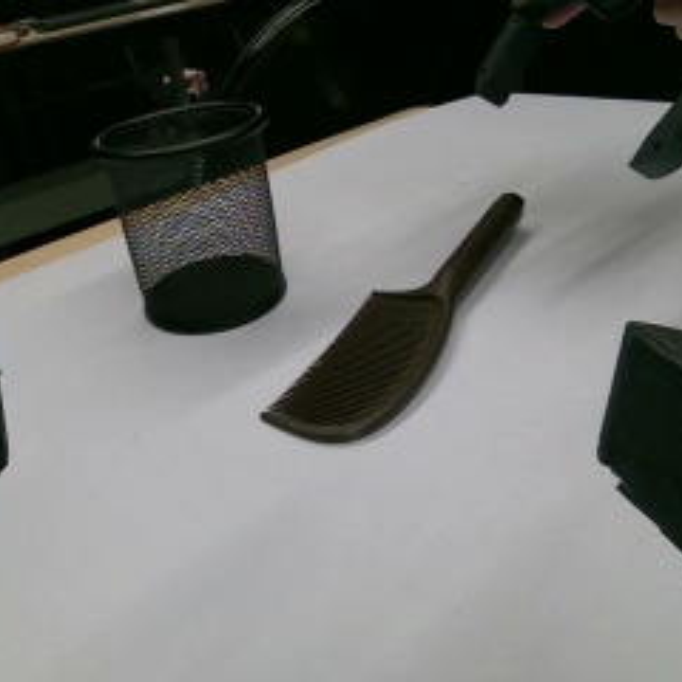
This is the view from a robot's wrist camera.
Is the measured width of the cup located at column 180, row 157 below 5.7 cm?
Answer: No.
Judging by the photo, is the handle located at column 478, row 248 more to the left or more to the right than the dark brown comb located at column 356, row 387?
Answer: Right.
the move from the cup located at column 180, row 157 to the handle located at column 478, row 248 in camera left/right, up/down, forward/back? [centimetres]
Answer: Right: 15.4 cm / down: 3.4 cm / forward: 5.0 cm.
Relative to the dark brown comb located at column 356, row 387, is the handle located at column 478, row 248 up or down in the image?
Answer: Up.
